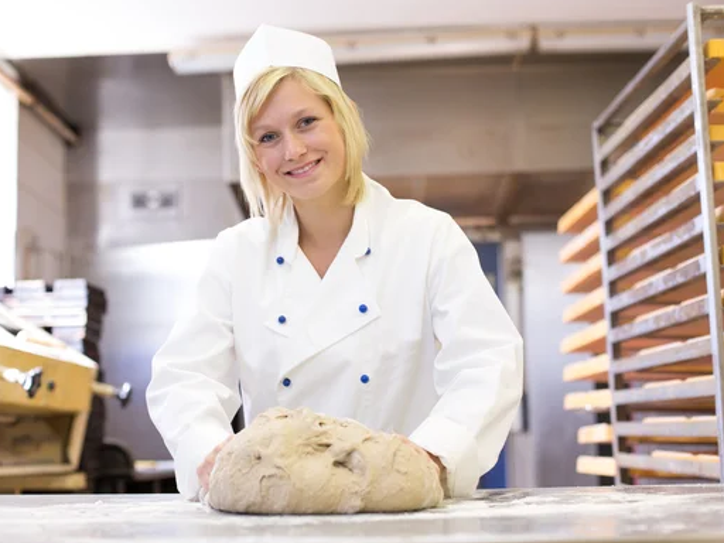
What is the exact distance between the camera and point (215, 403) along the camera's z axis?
1734 mm

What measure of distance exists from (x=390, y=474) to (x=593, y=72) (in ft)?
14.4

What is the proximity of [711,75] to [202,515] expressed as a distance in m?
2.04

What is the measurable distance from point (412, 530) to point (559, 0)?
3.82 metres

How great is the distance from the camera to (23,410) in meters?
3.57

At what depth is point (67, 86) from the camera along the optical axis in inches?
212

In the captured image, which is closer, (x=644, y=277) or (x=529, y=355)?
(x=644, y=277)

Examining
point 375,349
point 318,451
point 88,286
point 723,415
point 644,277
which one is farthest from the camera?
point 88,286

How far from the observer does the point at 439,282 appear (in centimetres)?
185

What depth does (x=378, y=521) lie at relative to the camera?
1199 mm

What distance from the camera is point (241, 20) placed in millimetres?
4557

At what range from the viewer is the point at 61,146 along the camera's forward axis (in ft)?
19.6

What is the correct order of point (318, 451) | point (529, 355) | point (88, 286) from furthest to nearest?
point (529, 355) → point (88, 286) → point (318, 451)

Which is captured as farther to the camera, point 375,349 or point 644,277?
point 644,277

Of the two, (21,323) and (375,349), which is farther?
(21,323)

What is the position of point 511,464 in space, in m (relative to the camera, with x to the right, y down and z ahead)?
(0.95, 1.23, 6.00)

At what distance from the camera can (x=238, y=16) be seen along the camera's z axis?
4506 mm

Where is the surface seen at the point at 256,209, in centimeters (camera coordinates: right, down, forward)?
(-23, -13, 204)

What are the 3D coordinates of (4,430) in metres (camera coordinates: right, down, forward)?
(-1.44, 0.64, 3.74)

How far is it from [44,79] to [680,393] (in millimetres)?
3982

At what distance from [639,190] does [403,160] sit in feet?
7.14

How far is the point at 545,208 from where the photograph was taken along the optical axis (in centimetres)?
597

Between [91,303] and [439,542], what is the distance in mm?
3801
